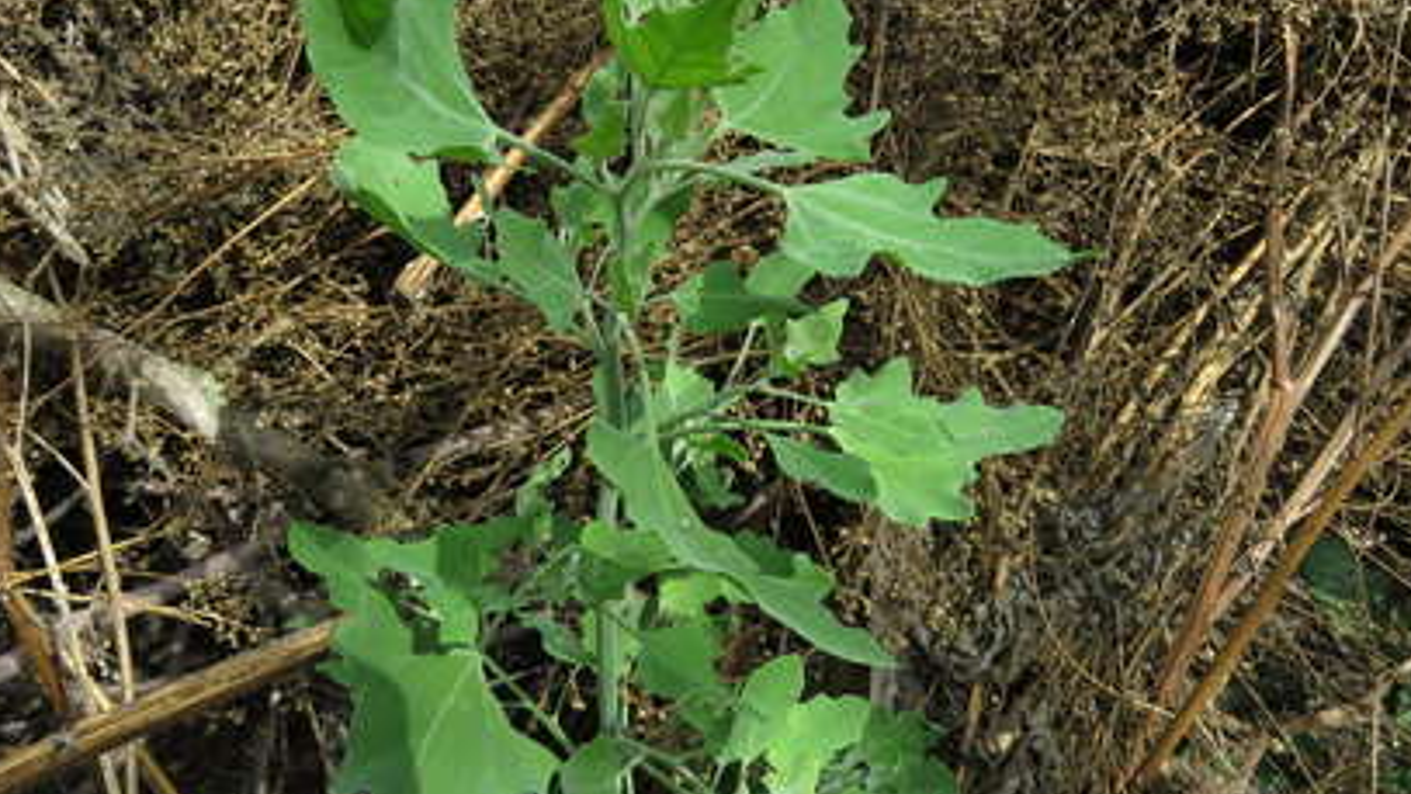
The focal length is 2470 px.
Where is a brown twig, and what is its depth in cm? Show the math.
Pixel: (1277, 393)
Endpoints: (1173, 698), (1291, 26)
Apparent size = √((1291 − 1173)² + (698 − 26)²) = 682 px
Actual size ≈ 23.7 cm
Depth = focal length × actual size / apparent size = 2470 × 23.7 / 682 = 85.8 cm
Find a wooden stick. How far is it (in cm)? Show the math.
Pixel: (497, 178)
Endpoints: (400, 292), (604, 53)
Apparent size = √((604 − 400)² + (292 − 53)²) = 314 px
Actual size ≈ 11.3 cm
Depth = focal length × actual size / apparent size = 2470 × 11.3 / 314 = 88.9 cm
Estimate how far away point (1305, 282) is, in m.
0.902
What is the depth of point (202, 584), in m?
0.850
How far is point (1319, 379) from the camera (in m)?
0.895
